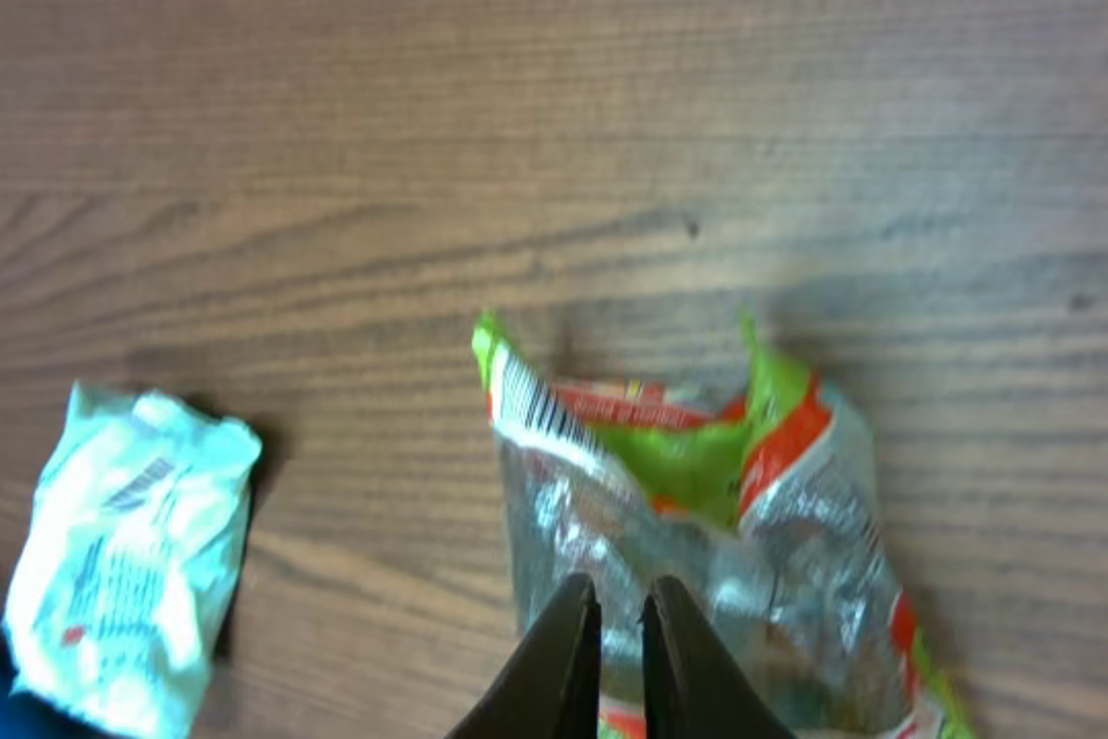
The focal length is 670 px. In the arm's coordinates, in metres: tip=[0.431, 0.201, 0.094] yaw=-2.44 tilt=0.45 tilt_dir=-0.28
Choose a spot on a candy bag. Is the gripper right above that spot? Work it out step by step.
Candy bag: at (680, 483)
Spot straight below the gripper: (696, 488)
Gap right in the picture ~ -0.004 m
Gap up in the picture ~ 0.000 m
Picture right, in the arm's axes = (cos(yaw), sin(yaw)) = (cos(-2.44), sin(-2.44)) = (-0.764, -0.645)
Picture up, in the arm's axes = (-sin(yaw), cos(yaw)) = (0.645, -0.764)
Move = gap right * picture right + gap up * picture up = -0.004 * (-0.764, -0.645) + 0.000 * (0.645, -0.764) = (0.003, 0.003) m
Goal = tip + move = (0.431, 0.201) + (0.003, 0.003) = (0.434, 0.204) m
Length of the move = sqrt(0.003**2 + 0.003**2) = 0.004 m
Lined up (within 0.02 m)? 0.004 < 0.02, so yes
